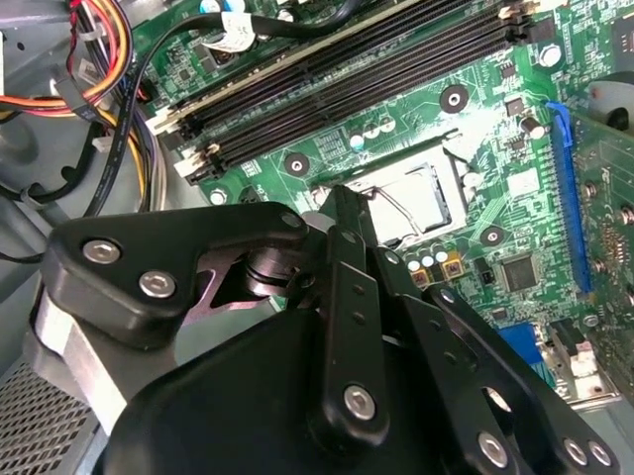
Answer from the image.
Depth reading at the socket located at (x=421, y=193)?
Options: 18.4 cm | 34.9 cm
18.4 cm
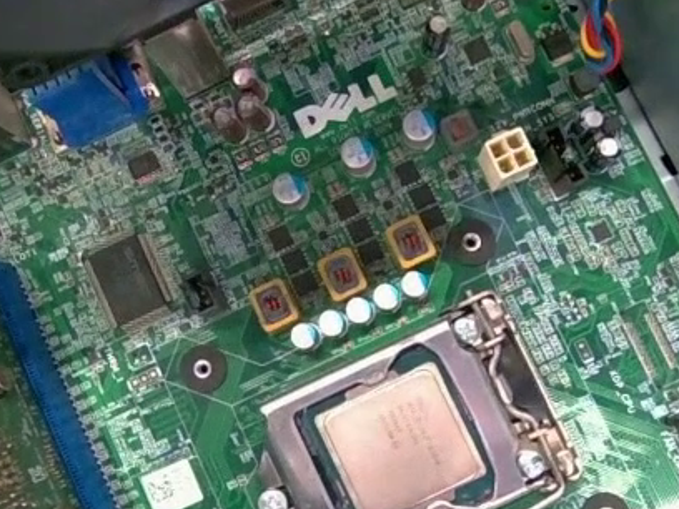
Depth reading at pixel (x=230, y=87)?
Options: 12.5 cm | 25.1 cm | 17.7 cm | 35.4 cm
17.7 cm
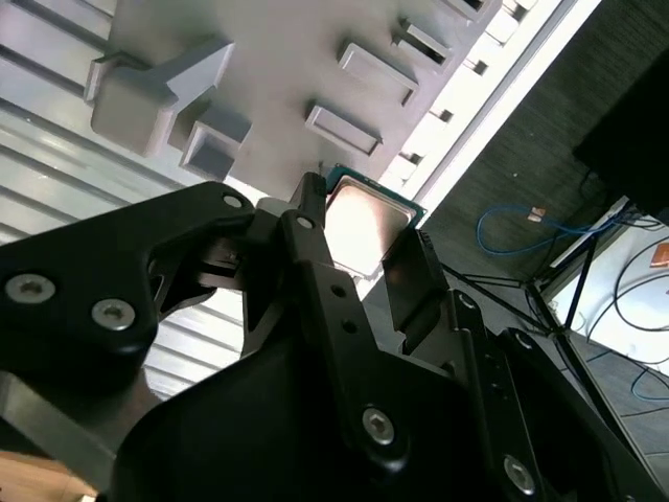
Depth reading at the cpu located at (x=365, y=219)?
Options: 32.2 cm | 14.9 cm
14.9 cm
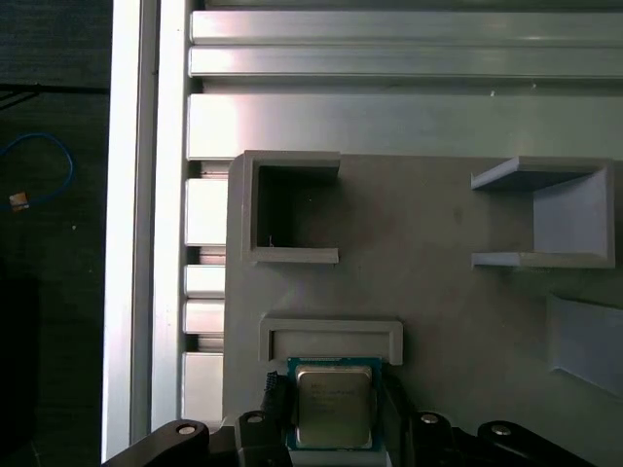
Depth reading at the shallow U-shaped grey nest located at (x=332, y=336)?
Options: 7.6 cm | 33.1 cm | 69.1 cm | 15.8 cm
15.8 cm
